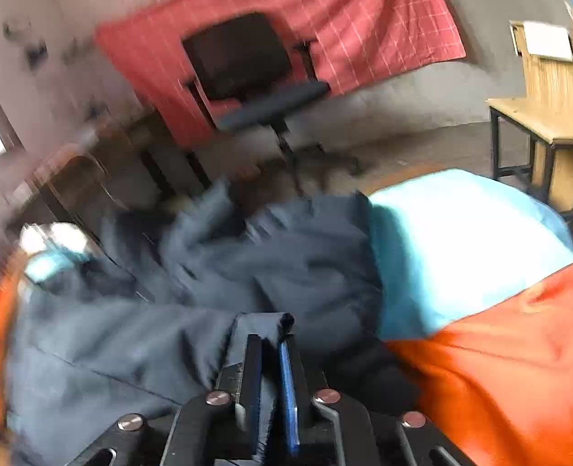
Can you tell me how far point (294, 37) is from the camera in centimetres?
123.8

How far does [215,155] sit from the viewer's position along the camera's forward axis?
172.0 centimetres

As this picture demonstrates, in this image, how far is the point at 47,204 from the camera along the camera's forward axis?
0.620 m

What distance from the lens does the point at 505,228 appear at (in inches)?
8.89

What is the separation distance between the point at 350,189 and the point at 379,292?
1125mm

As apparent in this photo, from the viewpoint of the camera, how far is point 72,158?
738 mm

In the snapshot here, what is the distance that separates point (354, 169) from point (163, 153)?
3.967ft

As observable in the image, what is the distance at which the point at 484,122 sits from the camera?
1427 mm

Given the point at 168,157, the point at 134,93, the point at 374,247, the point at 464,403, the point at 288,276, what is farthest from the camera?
the point at 168,157

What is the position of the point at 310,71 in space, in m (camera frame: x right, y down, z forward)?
(0.126, -0.766, 1.168)

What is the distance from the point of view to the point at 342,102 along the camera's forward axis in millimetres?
1495

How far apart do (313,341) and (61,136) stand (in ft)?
5.120

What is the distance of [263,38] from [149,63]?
2.151ft

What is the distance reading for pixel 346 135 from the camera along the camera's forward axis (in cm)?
161.7

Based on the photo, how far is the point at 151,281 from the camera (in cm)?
34.1

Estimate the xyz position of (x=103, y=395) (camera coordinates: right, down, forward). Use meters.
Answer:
(-0.123, 0.106, 0.135)

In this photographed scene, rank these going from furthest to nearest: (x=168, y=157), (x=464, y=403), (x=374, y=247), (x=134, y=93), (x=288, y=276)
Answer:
1. (x=168, y=157)
2. (x=134, y=93)
3. (x=374, y=247)
4. (x=288, y=276)
5. (x=464, y=403)

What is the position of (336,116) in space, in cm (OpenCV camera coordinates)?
(30.0, -69.3, 155.0)

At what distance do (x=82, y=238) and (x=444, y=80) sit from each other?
1.906 meters

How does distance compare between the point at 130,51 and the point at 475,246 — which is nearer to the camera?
the point at 475,246

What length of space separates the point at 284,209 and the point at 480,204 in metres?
0.227

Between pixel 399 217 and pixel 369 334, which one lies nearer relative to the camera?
pixel 369 334

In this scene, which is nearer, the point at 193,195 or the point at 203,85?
the point at 203,85
